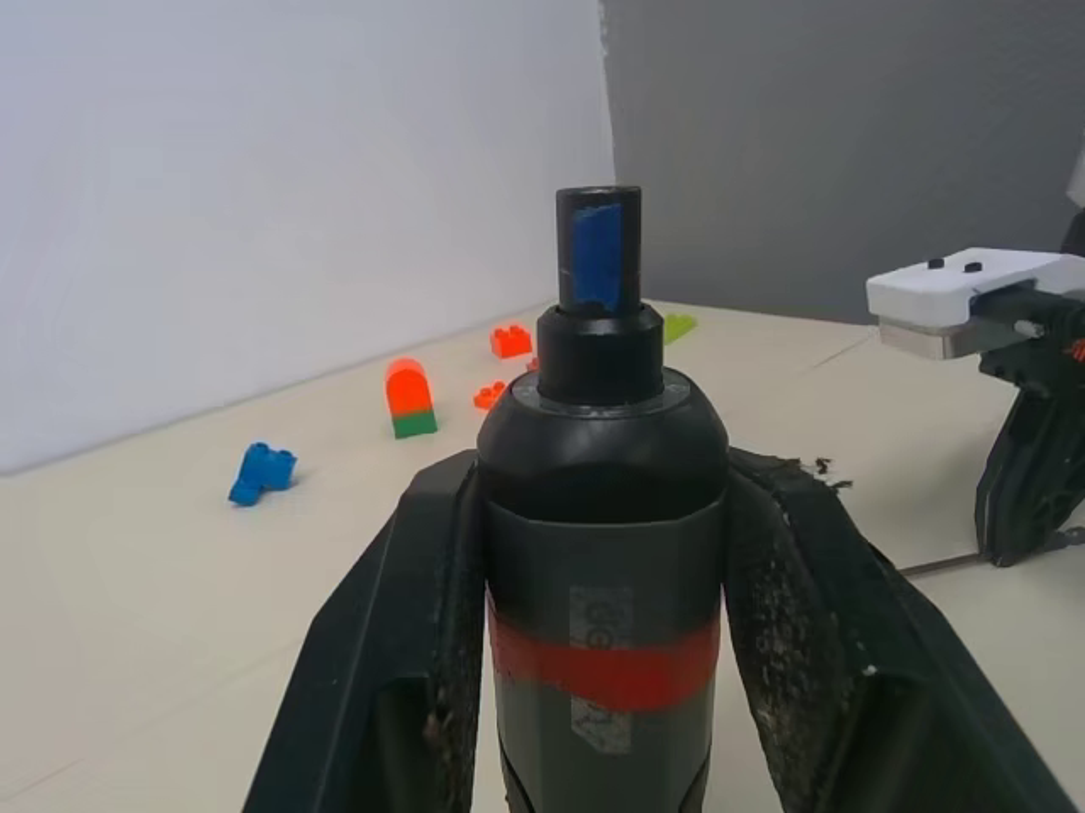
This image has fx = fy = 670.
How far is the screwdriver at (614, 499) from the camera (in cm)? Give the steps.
Physical span ≈ 3.1 cm
Edge pixels: (478, 499), (724, 499)
Span in pixels = 724 - 478 = 246 px
Depth = focal length * physical span / span in pixels = 670 * 3.1 / 246 = 8.4 cm
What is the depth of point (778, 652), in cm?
7.1
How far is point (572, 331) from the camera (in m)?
0.079
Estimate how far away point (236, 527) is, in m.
0.403
